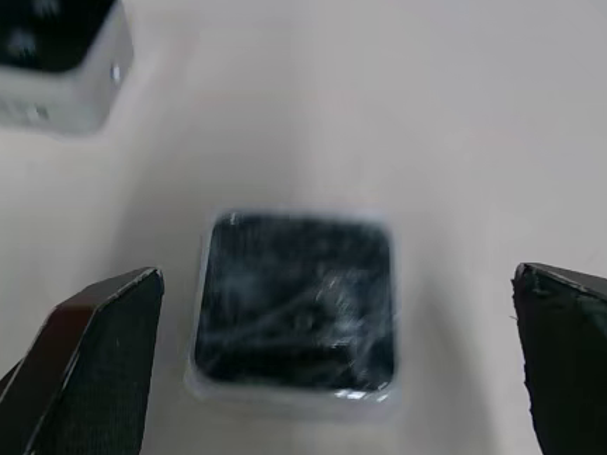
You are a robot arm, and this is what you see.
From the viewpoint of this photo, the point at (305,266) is 0.127 m away.
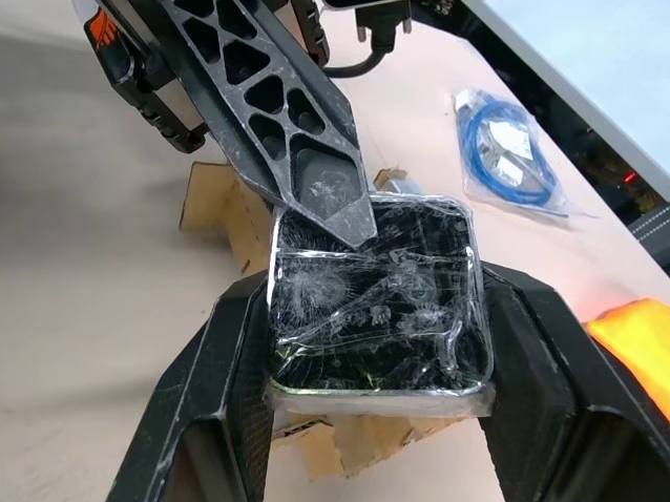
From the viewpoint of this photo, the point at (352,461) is 0.166 m away.
